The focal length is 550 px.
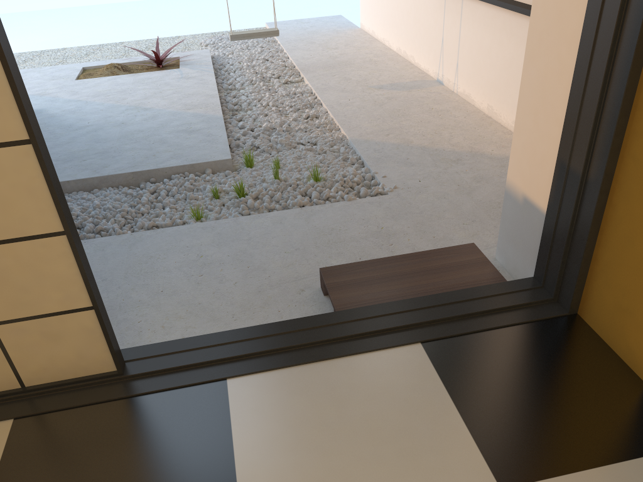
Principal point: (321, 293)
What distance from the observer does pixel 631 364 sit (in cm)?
173

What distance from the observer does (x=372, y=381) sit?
69.3 inches

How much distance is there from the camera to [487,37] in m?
3.91

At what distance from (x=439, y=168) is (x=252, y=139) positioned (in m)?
1.37

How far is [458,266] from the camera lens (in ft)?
7.60

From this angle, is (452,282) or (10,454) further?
(452,282)

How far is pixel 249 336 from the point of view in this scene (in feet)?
6.46

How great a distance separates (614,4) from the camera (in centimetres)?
149

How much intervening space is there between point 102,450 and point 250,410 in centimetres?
44

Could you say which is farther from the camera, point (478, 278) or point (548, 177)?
point (478, 278)

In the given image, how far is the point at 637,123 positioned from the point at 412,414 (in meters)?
1.03

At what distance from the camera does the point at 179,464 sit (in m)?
1.54

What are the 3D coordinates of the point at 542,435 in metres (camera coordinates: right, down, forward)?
(0.62, 0.40, 1.55)

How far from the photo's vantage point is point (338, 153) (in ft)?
12.5

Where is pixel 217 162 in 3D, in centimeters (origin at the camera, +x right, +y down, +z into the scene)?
(-66, -84, 355)

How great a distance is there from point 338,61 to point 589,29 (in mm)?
4415

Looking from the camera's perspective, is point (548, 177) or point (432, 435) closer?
point (432, 435)

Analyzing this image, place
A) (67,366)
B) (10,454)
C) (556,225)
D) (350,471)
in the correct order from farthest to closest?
(556,225), (67,366), (10,454), (350,471)

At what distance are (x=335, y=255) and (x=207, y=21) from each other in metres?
11.4

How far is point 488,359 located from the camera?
1.81 meters

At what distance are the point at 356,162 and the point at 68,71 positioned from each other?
151 inches

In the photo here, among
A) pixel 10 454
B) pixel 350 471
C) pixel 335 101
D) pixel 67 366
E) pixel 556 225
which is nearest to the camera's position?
pixel 350 471

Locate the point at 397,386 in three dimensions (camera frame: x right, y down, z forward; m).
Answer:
(0.24, 0.29, 1.74)
